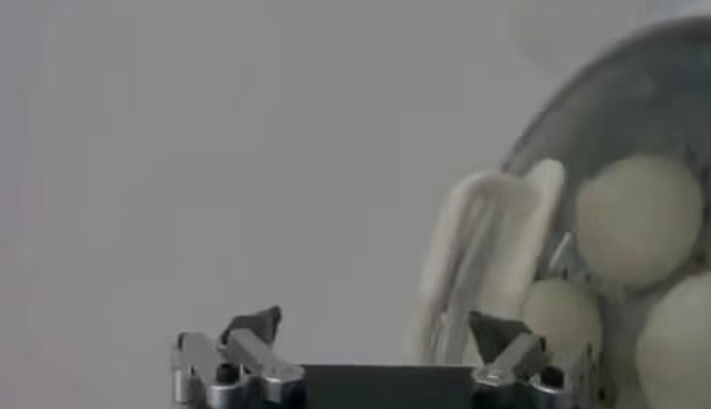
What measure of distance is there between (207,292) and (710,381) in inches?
18.87

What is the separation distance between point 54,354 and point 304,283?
0.919 ft

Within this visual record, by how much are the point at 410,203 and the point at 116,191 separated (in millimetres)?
339

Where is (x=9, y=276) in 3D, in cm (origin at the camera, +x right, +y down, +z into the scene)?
(-37.5, 7.8, 53.1)

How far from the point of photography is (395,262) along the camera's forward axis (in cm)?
59.3

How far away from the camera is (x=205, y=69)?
56.9 cm

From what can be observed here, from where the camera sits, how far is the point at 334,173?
23.03 inches

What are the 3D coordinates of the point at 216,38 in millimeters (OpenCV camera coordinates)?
(-163, -194, 571)

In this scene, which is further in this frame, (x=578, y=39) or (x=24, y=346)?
(x=578, y=39)

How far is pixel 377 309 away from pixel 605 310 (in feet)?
1.057

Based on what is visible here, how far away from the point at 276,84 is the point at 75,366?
0.384 metres

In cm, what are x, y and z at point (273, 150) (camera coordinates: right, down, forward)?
(-9.6, -6.3, 57.6)

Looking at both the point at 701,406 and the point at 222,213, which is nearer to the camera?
the point at 701,406

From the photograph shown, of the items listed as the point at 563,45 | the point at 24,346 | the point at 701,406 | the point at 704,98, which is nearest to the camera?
the point at 701,406

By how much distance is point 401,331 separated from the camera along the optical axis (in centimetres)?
59.2

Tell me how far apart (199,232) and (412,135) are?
27.4 centimetres

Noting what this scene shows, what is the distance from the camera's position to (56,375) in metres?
0.533

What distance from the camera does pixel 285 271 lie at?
57.3 centimetres

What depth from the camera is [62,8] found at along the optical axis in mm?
551

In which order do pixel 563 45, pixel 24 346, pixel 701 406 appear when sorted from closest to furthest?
pixel 701 406
pixel 24 346
pixel 563 45

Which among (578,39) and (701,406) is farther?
(578,39)

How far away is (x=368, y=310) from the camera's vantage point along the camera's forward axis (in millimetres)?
586

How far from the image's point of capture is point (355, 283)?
23.02 inches
